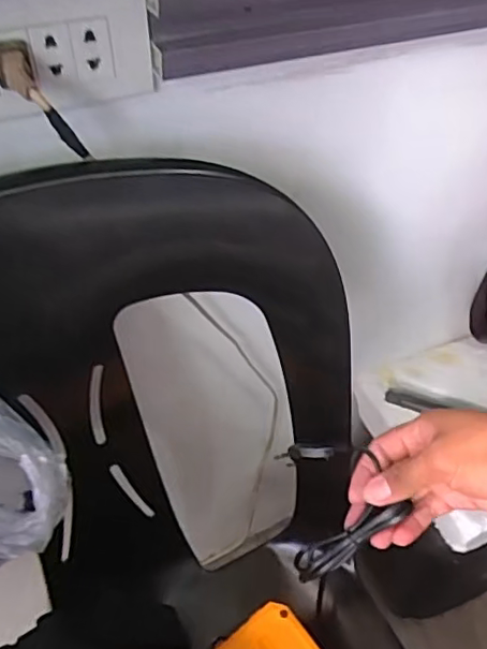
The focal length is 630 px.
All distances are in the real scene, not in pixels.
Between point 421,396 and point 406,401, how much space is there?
21 mm

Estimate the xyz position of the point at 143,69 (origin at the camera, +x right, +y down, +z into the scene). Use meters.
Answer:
(-0.065, -0.167, 0.416)

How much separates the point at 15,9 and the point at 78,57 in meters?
0.041

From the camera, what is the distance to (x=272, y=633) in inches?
19.07

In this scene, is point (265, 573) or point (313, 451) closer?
point (313, 451)

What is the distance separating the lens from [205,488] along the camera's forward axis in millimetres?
874

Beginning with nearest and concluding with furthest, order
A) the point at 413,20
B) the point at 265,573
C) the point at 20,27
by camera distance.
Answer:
the point at 20,27, the point at 413,20, the point at 265,573

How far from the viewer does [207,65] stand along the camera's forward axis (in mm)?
415

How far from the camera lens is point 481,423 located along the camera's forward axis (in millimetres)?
416

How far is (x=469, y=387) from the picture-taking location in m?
0.825

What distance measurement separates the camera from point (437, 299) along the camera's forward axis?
2.638 feet

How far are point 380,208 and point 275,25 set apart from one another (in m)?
0.279

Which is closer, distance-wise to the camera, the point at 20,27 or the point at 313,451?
the point at 20,27

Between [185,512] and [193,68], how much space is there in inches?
25.71

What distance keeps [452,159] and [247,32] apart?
1.041ft

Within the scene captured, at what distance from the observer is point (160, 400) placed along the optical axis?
683mm

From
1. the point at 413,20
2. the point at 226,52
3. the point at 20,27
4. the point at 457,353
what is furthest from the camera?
the point at 457,353

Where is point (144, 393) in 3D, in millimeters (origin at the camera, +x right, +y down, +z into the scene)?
(-101, 71, 660)

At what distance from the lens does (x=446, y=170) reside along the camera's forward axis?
0.664m

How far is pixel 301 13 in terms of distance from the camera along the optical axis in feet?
1.410

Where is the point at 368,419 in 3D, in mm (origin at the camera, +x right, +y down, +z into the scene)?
(170, 129, 847)

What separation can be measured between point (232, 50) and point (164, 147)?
0.097 metres

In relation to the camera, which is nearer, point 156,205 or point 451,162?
point 156,205
